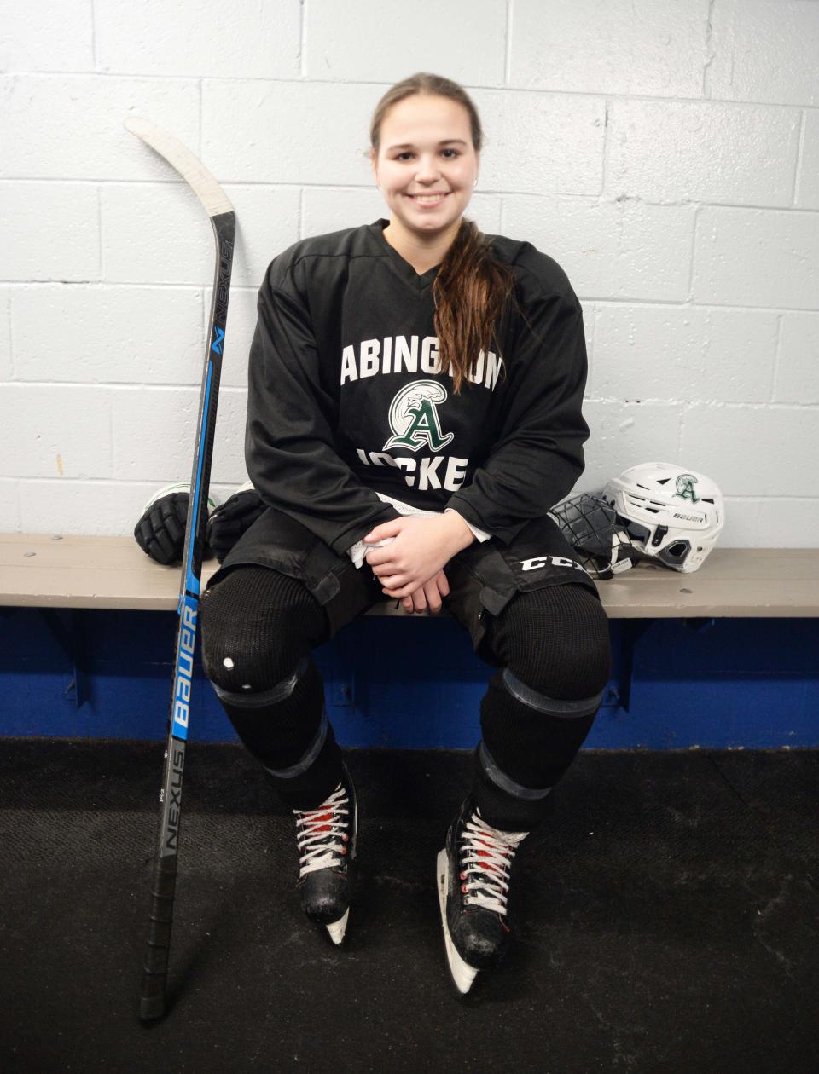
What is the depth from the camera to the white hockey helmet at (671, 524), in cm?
163.6
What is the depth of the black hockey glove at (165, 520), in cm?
161.4
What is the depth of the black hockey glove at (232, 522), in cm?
149.9
